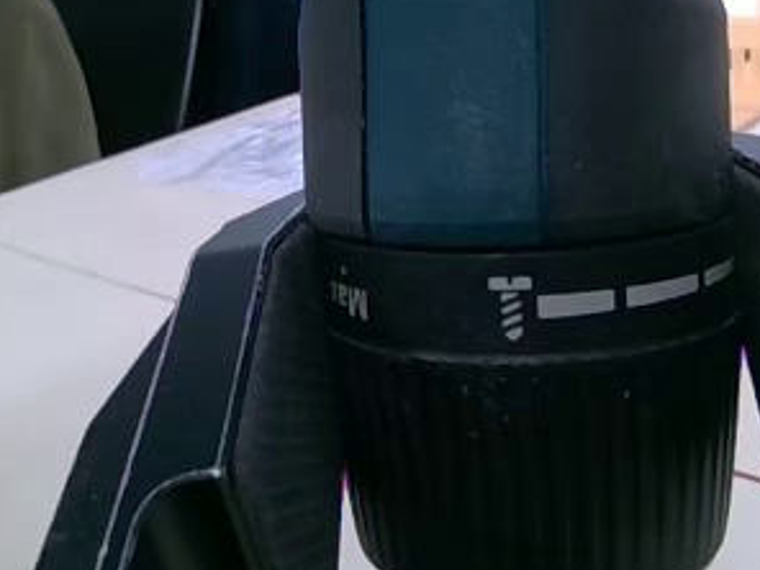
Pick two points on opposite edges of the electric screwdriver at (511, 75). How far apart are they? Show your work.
True size ≈ 3.5 cm
Edge pixels: (304, 84), (725, 67)
Apparent size = √((725 − 304)² + (84 − 67)²) = 421 px
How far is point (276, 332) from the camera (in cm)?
7.5
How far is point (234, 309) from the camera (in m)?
0.07
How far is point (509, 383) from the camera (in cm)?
7.8
